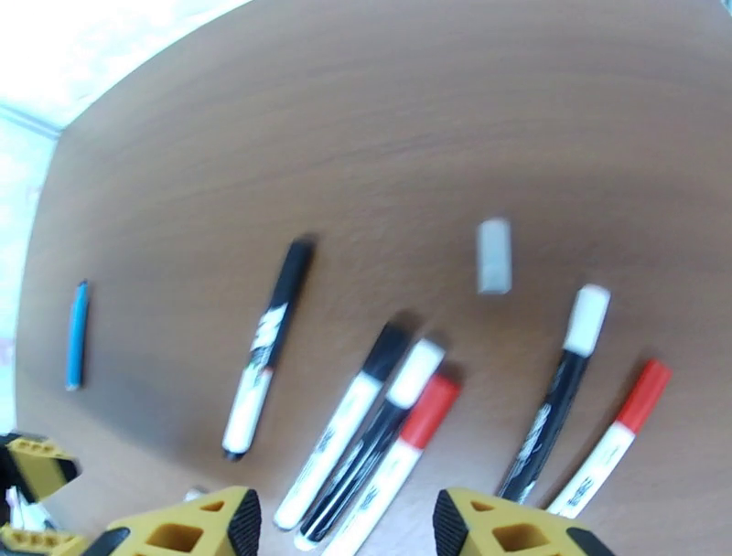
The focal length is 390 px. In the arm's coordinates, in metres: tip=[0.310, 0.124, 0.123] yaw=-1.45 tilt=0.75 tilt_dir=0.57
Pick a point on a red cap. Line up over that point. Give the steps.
Red cap: at (649, 387)
Spot straight below the gripper: (442, 436)
Error right in the image ~ 0.112 m
Error up in the image ~ 0.019 m
Image right, in the arm's axes = (cos(yaw), sin(yaw)) = (cos(-1.45), sin(-1.45)) = (0.121, -0.993)
Image up, in the arm's axes = (-sin(yaw), cos(yaw)) = (0.993, 0.121)
Move = error right * image right + error up * image up = 0.112 * (0.121, -0.993) + 0.019 * (0.993, 0.121) = (0.032, -0.109) m
Target = tip + move = (0.310, 0.124) + (0.032, -0.109) = (0.342, 0.015) m
Length of the move = sqrt(0.032**2 + (-0.109)**2) = 0.114 m
Lined up before the move (within 0.02 m)? 0.114 >= 0.02, so no
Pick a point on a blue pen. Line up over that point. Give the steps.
Blue pen: at (77, 325)
Spot straight below the gripper: (442, 436)
Error right in the image ~ -0.373 m
Error up in the image ~ 0.079 m
Image right, in the arm's axes = (cos(yaw), sin(yaw)) = (cos(-1.45), sin(-1.45)) = (0.121, -0.993)
Image up, in the arm's axes = (-sin(yaw), cos(yaw)) = (0.993, 0.121)
Move = error right * image right + error up * image up = -0.373 * (0.121, -0.993) + 0.079 * (0.993, 0.121) = (0.033, 0.380) m
Target = tip + move = (0.310, 0.124) + (0.033, 0.380) = (0.343, 0.504) m
Length of the move = sqrt(0.033**2 + 0.380**2) = 0.381 m
Lined up before the move (within 0.02 m)? 0.381 >= 0.02, so no
